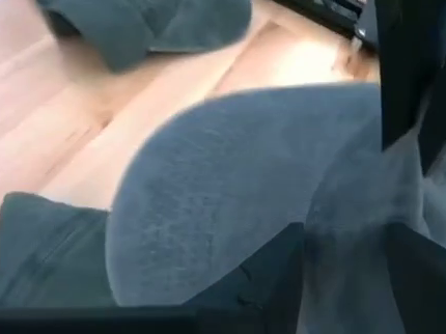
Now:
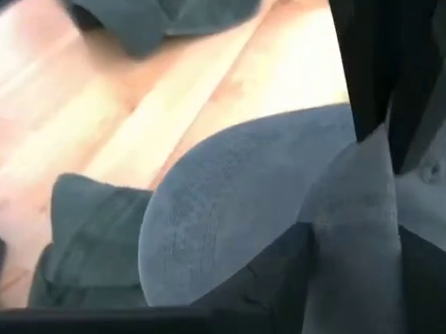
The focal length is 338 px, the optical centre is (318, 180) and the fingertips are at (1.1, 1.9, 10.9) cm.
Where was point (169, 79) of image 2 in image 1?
[148, 95]
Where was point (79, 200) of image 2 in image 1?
[32, 222]
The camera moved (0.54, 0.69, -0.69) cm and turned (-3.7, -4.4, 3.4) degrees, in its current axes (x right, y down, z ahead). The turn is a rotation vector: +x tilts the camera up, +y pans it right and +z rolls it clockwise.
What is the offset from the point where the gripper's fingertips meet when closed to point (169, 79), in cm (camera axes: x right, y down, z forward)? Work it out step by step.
Match in image 1: (148, 95)
Lens distortion: small
Corrected for the turn = (148, 95) rotated by (3.7, 4.4, -3.4) degrees = (172, 84)
Shift in y = 84 - 79 = 5 px, too small to triangulate
Depth ≈ 29.6 cm
Right of the camera ≈ -13.2 cm
Down from the camera ≈ -8.9 cm
Offset = (right, down, depth) - fingertips = (-13.2, -8.9, 29.6) - (1.1, 1.9, 10.9) = (-14.3, -10.8, 18.7) cm
Between the fingers? no
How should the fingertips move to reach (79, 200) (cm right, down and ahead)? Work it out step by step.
Match in image 1: (32, 222)
Lens distortion: small
Corrected for the turn = (32, 222) rotated by (3.7, 4.4, -3.4) degrees = (78, 213)
Shift in y = 213 - 200 = 13 px
Pixels from centre = 213 - 180 = 33 px
Depth = (focal length × move down - pixels from centre × move ahead) / shift = (338 × 0.69 - 33 × (-0.69)) / 13 = (233.22 - (-22.77)) / 13 = 255.99 / 13 = 19.7 cm
Right of the camera ≈ -14.1 cm
Down from the camera ≈ 1.2 cm
Offset = (right, down, depth) - fingertips = (-14.1, 1.2, 19.7) - (1.1, 1.9, 10.9) = (-15.2, -0.7, 8.8) cm
Between the fingers? no
